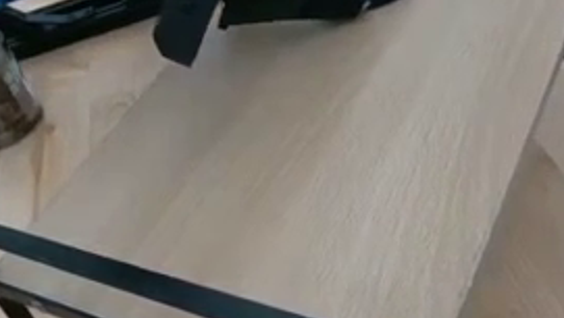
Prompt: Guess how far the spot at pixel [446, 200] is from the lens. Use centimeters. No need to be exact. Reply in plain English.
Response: The distance between the lens and the spot at pixel [446, 200] is 28 centimetres.

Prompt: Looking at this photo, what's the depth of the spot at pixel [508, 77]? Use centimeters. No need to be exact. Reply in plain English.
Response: The spot at pixel [508, 77] appears at a camera distance of 34 centimetres.

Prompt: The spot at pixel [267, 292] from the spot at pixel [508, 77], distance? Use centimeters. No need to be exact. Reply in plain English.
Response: The distance separating the spot at pixel [267, 292] and the spot at pixel [508, 77] is roughly 16 centimetres.

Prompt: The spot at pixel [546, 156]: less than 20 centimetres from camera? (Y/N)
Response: N

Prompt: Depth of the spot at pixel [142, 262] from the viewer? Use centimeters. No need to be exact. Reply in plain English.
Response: The depth of the spot at pixel [142, 262] is 29 centimetres.

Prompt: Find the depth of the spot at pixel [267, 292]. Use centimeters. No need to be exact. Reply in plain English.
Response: Relative to the camera, the spot at pixel [267, 292] sits at a depth of 26 centimetres.

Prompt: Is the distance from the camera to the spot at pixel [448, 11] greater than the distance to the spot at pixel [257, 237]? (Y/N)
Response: Y

